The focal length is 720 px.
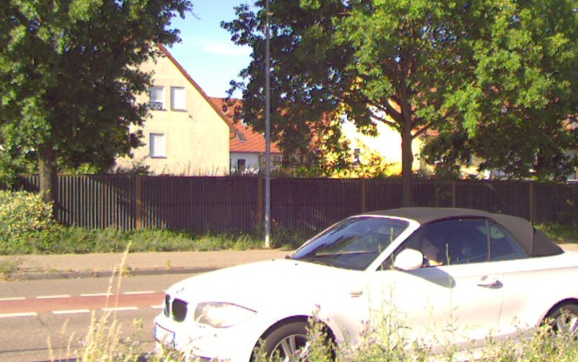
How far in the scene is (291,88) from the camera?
23290 millimetres

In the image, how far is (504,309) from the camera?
6.12 metres

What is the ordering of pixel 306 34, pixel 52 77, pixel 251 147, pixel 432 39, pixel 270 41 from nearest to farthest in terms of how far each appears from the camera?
pixel 52 77
pixel 306 34
pixel 432 39
pixel 270 41
pixel 251 147

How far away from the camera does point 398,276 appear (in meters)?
5.59

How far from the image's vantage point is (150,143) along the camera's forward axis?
42232mm

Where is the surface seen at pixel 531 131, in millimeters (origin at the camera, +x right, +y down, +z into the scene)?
(8783, -1728, 26127)

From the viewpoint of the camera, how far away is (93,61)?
17.8 metres

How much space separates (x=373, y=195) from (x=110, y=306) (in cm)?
1617

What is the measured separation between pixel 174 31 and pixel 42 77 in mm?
3519

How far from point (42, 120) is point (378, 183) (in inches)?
495

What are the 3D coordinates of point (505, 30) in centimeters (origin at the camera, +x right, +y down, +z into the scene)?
(579, -388, 1932)

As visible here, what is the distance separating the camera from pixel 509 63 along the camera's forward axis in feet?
61.3

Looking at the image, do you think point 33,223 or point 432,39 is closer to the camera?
point 33,223

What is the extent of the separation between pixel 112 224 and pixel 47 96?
3590 millimetres

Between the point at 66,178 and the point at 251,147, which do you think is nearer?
the point at 66,178

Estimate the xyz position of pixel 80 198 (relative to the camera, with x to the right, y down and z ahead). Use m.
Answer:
(-6.02, 0.48, 20.70)

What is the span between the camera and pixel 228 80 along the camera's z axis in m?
23.5

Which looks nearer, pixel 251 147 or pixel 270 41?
pixel 270 41

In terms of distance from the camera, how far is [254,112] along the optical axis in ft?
78.5

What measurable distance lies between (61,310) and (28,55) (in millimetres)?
8201

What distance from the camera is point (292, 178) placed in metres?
23.8

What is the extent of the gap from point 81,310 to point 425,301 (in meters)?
5.75

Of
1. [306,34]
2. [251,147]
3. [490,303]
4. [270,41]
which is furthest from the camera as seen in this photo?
[251,147]
